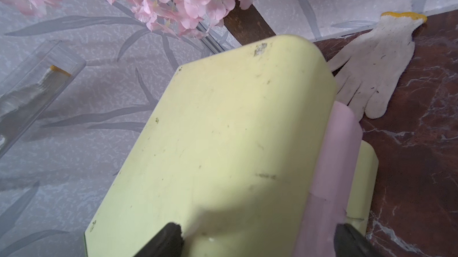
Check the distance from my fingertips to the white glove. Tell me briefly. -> Approximately 353 mm.
